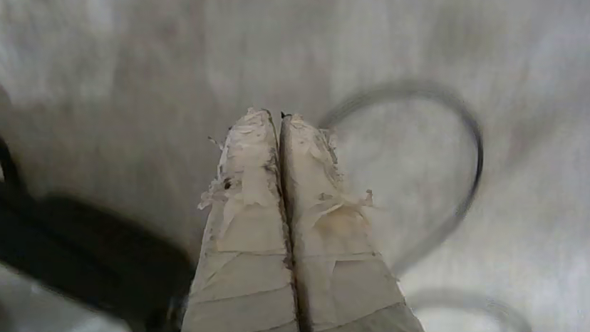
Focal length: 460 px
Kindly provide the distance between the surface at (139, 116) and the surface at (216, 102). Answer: ~3.6 inches.
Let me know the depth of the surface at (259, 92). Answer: ~19.9 inches.
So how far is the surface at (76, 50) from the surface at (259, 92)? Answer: ~8.1 inches.
